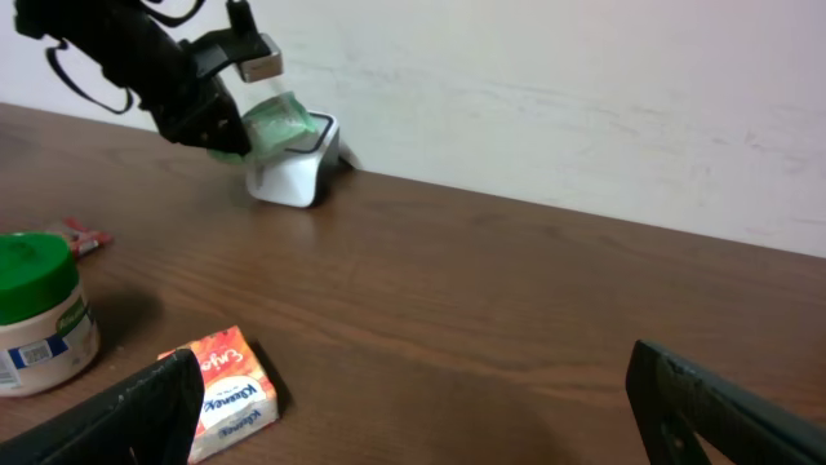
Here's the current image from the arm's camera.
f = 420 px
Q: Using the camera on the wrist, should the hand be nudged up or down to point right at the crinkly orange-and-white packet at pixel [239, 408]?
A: down
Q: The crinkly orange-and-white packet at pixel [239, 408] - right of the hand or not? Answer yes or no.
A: no
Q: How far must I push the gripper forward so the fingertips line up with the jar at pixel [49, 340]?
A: 4.8 inches
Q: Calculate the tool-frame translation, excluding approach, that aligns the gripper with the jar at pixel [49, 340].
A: 8.4 inches left, 3.5 inches down
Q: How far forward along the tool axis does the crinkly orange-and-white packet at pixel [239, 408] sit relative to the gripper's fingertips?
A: 3.9 inches
